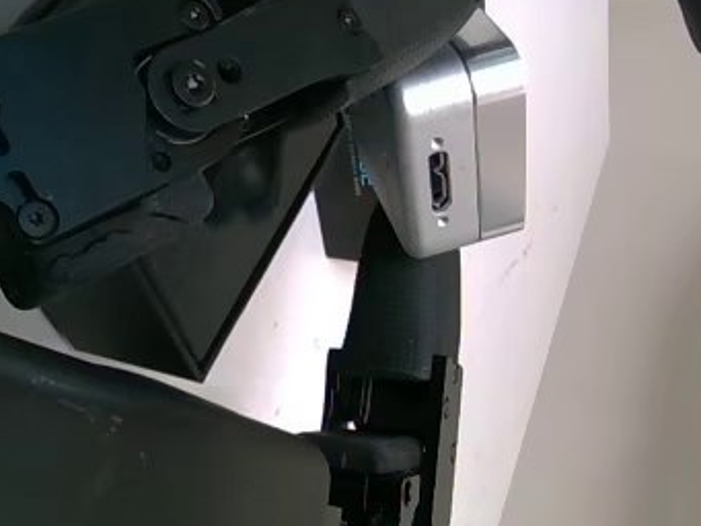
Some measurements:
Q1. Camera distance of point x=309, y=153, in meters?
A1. 0.204 meters.

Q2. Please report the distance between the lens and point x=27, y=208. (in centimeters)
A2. 7.6 centimeters.

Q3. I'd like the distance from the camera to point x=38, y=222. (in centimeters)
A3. 7.7 centimeters.

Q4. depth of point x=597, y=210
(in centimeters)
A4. 105.5 centimeters.

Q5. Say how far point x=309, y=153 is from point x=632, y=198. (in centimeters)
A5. 93.3 centimeters.

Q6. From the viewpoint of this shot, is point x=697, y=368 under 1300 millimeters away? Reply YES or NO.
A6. YES.

